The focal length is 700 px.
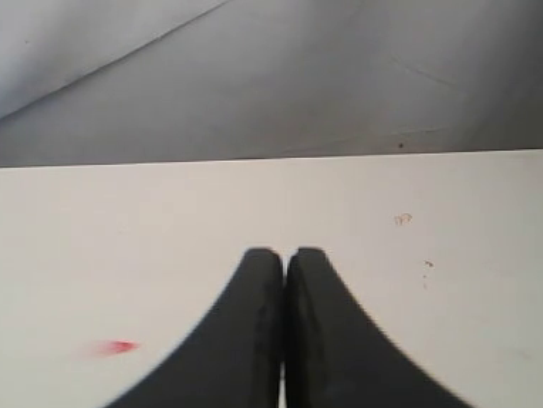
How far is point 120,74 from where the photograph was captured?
927 mm

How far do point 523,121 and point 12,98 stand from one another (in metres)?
0.686

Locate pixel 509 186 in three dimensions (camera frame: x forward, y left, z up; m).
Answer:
(0.623, -0.211, 0.015)

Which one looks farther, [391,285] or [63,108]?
[63,108]

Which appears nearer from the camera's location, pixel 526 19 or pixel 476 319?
pixel 476 319

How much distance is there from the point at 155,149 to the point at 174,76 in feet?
0.384

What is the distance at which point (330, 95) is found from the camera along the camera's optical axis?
3.049 ft

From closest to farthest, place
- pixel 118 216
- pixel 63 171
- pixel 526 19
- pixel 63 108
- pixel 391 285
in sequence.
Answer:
pixel 391 285, pixel 118 216, pixel 63 171, pixel 526 19, pixel 63 108

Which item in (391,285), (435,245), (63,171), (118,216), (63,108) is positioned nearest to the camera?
(391,285)

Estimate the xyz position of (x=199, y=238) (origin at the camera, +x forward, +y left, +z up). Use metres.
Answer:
(0.583, 0.059, -0.028)

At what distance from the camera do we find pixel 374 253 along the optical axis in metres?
0.545

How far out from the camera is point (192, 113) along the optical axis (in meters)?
0.953

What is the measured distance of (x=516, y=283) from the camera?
50.4 centimetres

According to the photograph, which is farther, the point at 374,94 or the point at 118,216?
the point at 374,94

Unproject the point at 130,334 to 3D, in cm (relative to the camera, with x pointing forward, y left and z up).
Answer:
(48.6, 9.6, -8.8)

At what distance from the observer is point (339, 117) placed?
3.100ft

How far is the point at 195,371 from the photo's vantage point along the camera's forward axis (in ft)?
0.257

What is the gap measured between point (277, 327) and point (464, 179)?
572mm

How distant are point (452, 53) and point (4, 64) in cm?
58.3

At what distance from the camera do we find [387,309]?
0.487 m

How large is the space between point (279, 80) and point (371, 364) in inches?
33.91

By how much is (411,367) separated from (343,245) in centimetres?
47.8

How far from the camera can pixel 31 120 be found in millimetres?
966
